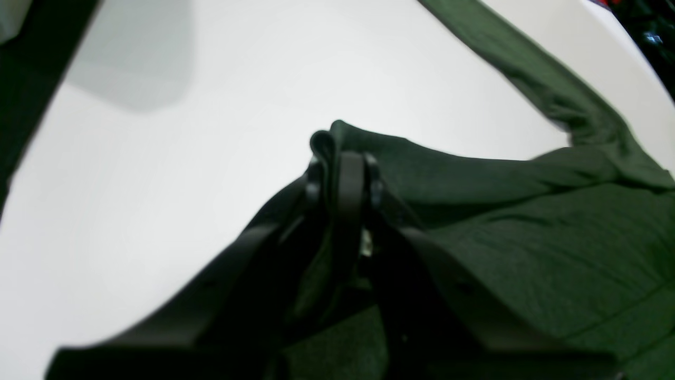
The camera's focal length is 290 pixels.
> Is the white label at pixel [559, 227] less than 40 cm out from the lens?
I can't answer that: there isn't a white label in the photo.
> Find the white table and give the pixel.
[185, 184]
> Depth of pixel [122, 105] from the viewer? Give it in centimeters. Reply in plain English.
About 21.4 cm.
